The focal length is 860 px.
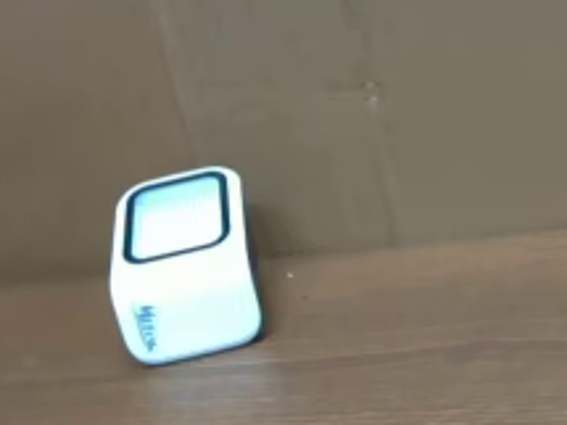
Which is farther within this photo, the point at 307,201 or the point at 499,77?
the point at 307,201

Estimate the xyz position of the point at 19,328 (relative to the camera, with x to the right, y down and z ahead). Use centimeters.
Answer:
(-20.0, 9.1, 68.4)

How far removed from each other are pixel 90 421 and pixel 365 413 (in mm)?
173

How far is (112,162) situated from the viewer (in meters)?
0.71

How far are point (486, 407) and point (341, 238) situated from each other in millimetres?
264

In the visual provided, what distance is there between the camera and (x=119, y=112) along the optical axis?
2.274 ft

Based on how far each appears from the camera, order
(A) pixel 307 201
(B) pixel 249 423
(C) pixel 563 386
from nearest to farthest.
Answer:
(C) pixel 563 386, (B) pixel 249 423, (A) pixel 307 201

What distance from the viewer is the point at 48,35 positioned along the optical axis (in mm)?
687

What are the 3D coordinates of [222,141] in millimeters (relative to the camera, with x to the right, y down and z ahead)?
(-44, -53, 672)

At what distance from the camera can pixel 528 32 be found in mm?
563

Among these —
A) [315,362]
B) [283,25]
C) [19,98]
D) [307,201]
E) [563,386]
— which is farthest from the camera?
[19,98]

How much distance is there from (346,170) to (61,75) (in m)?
0.23

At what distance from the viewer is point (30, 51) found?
698 millimetres

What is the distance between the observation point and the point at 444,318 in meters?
0.53

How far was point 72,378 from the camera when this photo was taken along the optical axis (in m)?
0.58

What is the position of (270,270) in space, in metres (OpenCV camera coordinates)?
(-0.008, 0.046, 0.667)

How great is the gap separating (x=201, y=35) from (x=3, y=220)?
264 millimetres

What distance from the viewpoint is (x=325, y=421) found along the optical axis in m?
0.45

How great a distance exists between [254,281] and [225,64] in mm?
179

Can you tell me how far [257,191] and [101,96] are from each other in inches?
5.51

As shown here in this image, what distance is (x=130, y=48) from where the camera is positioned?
667 millimetres

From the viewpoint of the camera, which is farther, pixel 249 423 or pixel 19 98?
pixel 19 98

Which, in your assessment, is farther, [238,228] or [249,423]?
[238,228]
